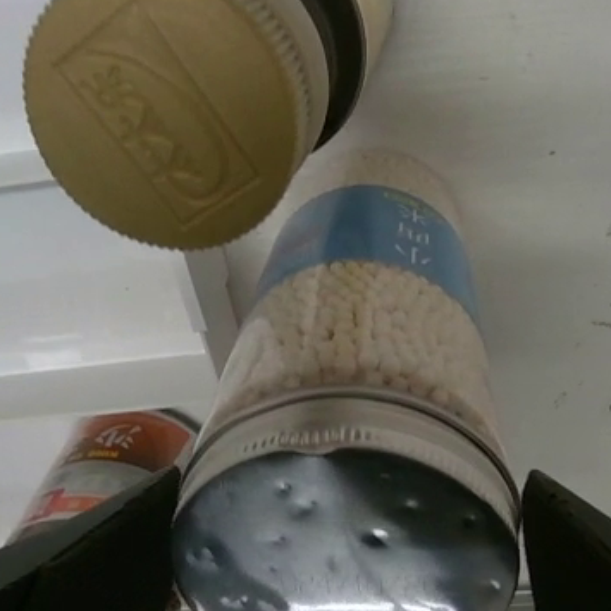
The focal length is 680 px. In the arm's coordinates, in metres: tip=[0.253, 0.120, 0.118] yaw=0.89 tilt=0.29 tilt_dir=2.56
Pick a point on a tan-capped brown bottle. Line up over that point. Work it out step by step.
Tan-capped brown bottle: at (172, 105)
Where the gripper would land: (352, 482)
Error right in the image: about -0.013 m
Error up in the image: about 0.085 m
Image right, in the arm's axes = (cos(yaw), sin(yaw)) = (cos(0.89), sin(0.89)) = (0.629, 0.777)
Image up, in the arm's axes = (-sin(yaw), cos(yaw)) = (-0.777, 0.629)
Move = error right * image right + error up * image up = -0.013 * (0.629, 0.777) + 0.085 * (-0.777, 0.629) = (-0.074, 0.043) m
Target = tip + move = (0.253, 0.120) + (-0.074, 0.043) = (0.179, 0.163) m
Distance to move = sqrt((-0.074)^2 + 0.043^2) = 0.086 m
Already lined up (within 0.02 m)? 0.086 >= 0.02, so no
